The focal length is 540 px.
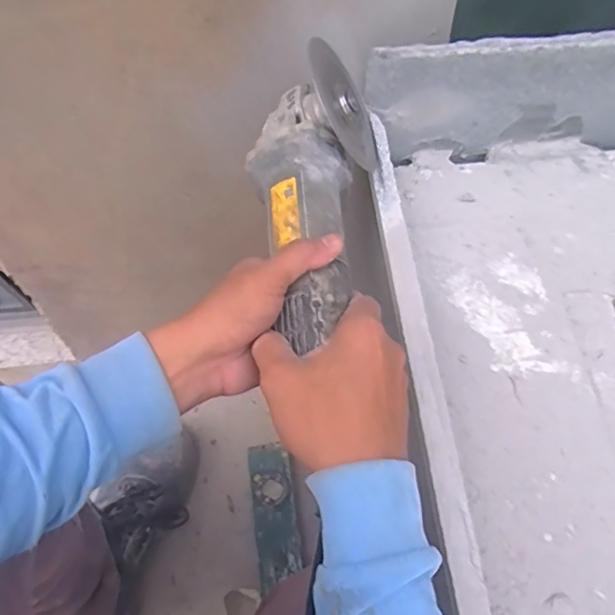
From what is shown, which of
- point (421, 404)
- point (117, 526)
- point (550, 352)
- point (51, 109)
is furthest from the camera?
point (117, 526)

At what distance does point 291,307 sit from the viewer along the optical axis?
0.354 meters

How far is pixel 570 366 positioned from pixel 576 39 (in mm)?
263

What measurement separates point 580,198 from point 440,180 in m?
0.129

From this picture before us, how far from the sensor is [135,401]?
1.011 feet

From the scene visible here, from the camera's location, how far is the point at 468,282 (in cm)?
46.6

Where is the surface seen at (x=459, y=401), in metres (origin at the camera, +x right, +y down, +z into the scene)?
(0.117, 0.073, 0.419)

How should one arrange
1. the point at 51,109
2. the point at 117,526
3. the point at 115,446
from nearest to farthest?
1. the point at 115,446
2. the point at 51,109
3. the point at 117,526

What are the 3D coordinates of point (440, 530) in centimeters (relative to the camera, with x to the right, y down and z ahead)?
(8.2, 13.8, 33.5)

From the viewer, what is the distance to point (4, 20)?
42.2 centimetres

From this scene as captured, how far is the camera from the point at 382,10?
0.501m

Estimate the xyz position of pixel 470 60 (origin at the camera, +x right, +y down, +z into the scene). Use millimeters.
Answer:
(131, -198, 434)

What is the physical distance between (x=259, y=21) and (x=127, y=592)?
24.26 inches

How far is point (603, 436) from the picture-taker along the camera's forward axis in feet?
1.334

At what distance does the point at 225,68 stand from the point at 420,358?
0.331m

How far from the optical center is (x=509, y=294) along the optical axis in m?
0.462

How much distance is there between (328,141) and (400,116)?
4.38 inches

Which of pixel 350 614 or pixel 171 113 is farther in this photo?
pixel 171 113

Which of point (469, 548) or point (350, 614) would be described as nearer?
point (350, 614)

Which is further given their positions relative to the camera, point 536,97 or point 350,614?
point 536,97

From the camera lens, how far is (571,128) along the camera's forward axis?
51.9cm

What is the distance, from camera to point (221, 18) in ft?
1.541

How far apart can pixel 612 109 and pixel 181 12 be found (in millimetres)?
397
